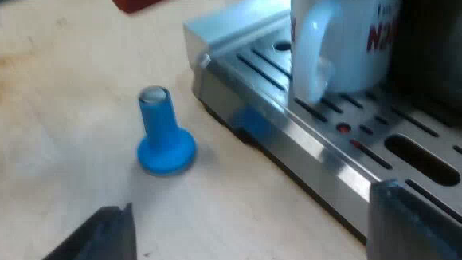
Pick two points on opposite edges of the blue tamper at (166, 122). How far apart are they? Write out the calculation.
Actual span ~ 6.9 cm
Edge pixels: (166, 90), (166, 173)
Span in pixels = 173 - 90 = 83 px
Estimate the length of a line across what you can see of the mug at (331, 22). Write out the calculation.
Actual span ~ 7.6 cm
Edge pixels: (291, 22), (397, 22)
Span in pixels = 397 - 291 = 106 px
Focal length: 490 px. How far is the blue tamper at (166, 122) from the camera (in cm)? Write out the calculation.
Depth = focal length * actual span / span in pixels = 490 * 6.9 / 83 = 40.7 cm
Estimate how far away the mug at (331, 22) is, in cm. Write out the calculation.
Depth = focal length * actual span / span in pixels = 490 * 7.6 / 106 = 35.1 cm
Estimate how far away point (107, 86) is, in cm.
50.4
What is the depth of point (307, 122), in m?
0.362
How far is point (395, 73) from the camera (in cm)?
39.8
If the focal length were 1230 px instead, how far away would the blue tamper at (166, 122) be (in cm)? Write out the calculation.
Depth = focal length * actual span / span in pixels = 1230 * 6.9 / 83 = 102.3 cm
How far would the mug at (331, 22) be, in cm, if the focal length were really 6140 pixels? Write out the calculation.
Depth = focal length * actual span / span in pixels = 6140 * 7.6 / 106 = 440.2 cm
